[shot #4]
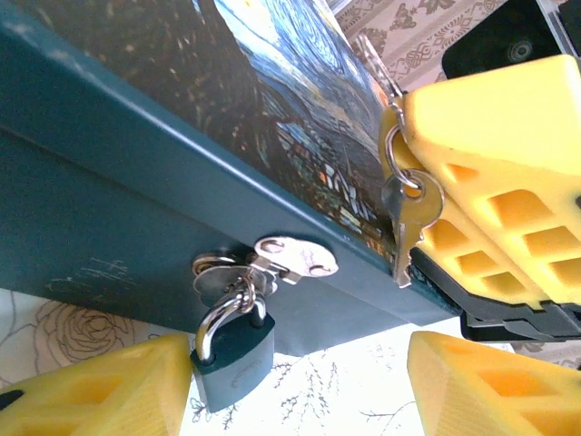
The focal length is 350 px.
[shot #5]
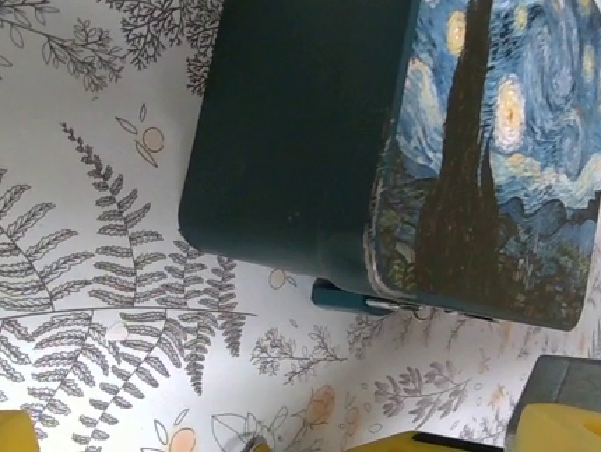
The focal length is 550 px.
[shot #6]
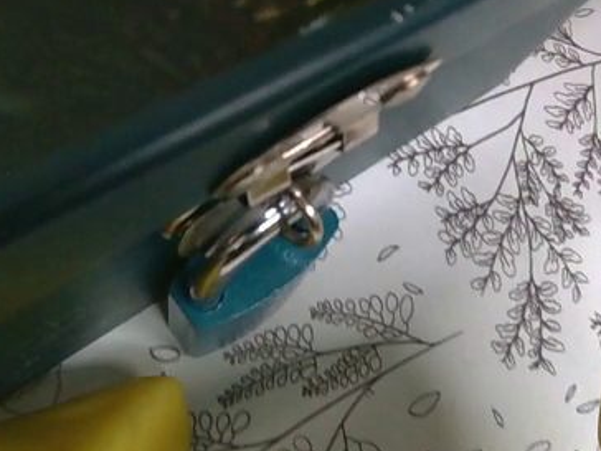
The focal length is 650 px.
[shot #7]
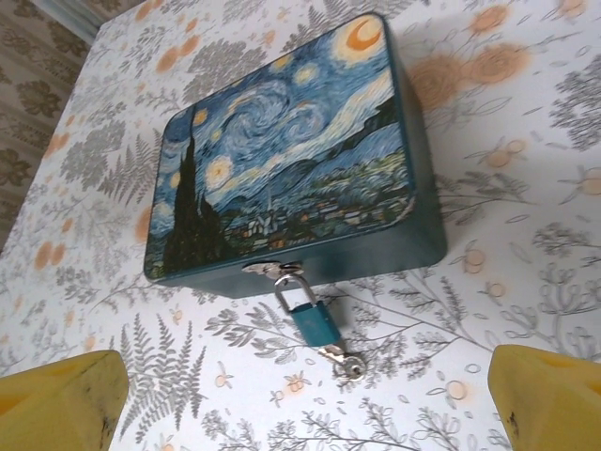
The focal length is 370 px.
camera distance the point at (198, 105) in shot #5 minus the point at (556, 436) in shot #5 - 0.089 m.
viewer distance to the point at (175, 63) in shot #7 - 0.463 m.
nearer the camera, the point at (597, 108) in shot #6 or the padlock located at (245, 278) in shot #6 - The padlock located at (245, 278) in shot #6.
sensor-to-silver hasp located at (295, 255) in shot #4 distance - 0.078 m.
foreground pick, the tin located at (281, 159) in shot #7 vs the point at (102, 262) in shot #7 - The tin located at (281, 159) in shot #7.
